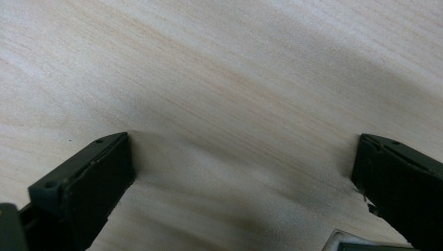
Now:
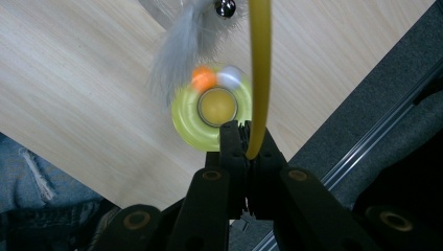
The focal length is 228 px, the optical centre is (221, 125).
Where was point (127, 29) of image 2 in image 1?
out of view
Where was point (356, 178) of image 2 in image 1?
out of view
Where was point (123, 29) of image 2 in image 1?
out of view
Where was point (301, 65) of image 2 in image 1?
out of view
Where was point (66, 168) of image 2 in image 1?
out of view
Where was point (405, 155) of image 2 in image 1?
out of view
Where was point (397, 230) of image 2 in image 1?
on the gripper
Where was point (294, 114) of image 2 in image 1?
out of view
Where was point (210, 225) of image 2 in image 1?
on the gripper
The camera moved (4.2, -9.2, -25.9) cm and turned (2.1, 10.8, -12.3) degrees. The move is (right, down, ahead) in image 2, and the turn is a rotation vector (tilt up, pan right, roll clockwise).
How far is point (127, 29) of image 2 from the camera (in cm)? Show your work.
Same point in image 1: out of view, so can't triangulate
Estimated depth ≈ 29.2 cm
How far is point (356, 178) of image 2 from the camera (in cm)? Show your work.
Same point in image 1: out of view, so can't triangulate
Estimated depth ≈ 114.6 cm
